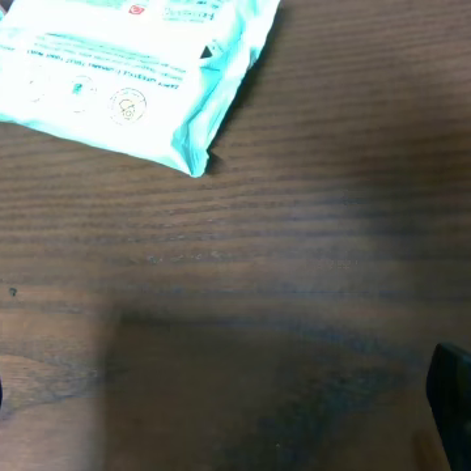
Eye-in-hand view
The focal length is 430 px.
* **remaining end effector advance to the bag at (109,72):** 0.079 m
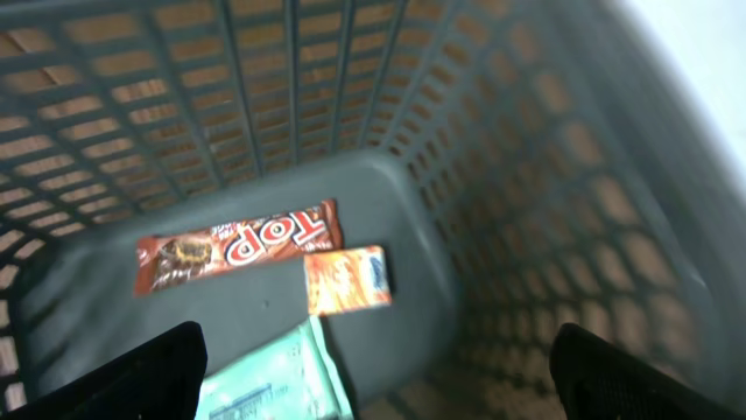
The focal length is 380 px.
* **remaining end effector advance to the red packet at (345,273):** 0.217 m
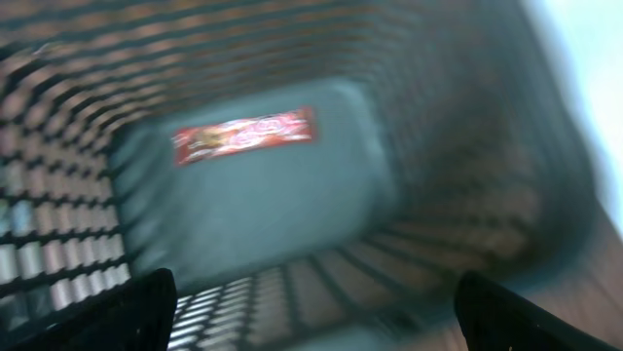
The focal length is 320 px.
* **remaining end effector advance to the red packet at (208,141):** 0.317 m
